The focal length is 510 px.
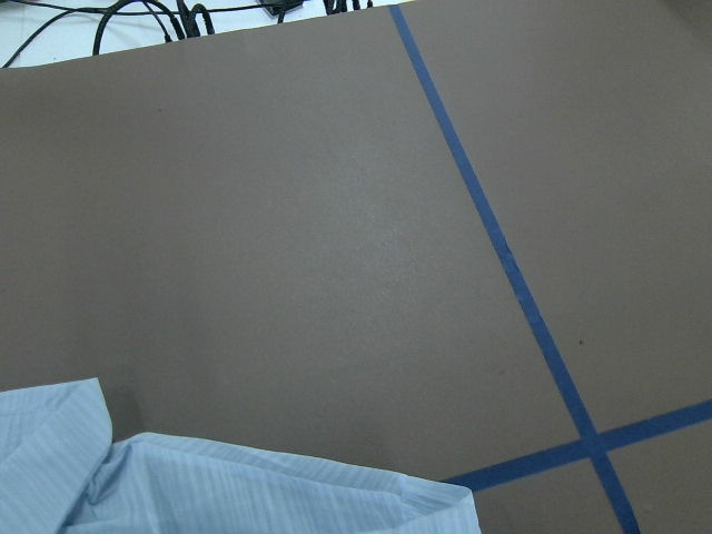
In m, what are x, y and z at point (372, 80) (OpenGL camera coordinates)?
(0.012, 0.154, -0.428)

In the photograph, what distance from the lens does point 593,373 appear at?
0.307 metres

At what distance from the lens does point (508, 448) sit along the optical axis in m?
0.286

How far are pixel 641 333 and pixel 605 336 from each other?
23 mm

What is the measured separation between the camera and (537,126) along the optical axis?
0.403 meters

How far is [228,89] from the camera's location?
16.61 inches

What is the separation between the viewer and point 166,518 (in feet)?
0.873

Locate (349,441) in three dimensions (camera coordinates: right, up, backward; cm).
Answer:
(-0.4, -9.9, -28.8)

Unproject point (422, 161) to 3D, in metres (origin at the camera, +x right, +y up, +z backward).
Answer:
(0.049, 0.078, -0.386)

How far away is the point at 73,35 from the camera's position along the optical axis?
0.612 m

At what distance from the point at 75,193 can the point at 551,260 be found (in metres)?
0.338

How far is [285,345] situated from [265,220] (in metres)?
0.094

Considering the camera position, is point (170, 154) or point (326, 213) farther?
point (170, 154)

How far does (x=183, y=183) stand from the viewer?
376 mm

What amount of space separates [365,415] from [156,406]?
12.1cm

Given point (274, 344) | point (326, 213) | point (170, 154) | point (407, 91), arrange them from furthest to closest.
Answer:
point (407, 91) > point (170, 154) > point (326, 213) > point (274, 344)

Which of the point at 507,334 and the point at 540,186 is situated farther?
the point at 540,186

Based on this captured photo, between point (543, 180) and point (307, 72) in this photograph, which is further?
point (307, 72)

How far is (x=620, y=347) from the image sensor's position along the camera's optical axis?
31.5 cm

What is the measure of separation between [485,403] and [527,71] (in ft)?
0.940

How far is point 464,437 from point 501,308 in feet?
0.280

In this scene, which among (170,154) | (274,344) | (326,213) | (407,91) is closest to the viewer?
(274,344)

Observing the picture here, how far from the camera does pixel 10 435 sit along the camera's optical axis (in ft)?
0.943
